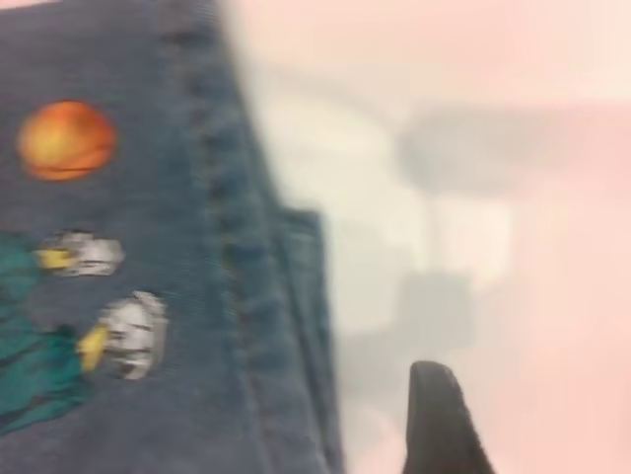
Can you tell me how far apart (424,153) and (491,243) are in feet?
0.13

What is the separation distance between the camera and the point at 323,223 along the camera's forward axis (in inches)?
8.73

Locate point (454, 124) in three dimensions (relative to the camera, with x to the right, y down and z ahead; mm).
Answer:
(52, -43, 218)

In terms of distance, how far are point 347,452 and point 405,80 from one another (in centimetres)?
13.8

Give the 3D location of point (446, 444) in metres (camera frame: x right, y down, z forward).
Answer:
(0.021, 0.031, 0.092)

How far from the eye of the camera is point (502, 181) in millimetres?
217

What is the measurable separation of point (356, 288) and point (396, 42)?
3.58 inches

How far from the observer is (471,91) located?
0.714 feet

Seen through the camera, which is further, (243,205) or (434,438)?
(243,205)

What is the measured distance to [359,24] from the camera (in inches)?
8.67

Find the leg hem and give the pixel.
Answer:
(295, 325)

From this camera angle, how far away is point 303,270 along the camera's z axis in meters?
0.22

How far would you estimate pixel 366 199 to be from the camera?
22.1 cm

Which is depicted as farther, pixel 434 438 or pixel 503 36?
pixel 503 36

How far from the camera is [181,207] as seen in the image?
0.727 feet

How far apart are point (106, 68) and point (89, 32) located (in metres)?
0.02

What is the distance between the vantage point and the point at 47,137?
223mm
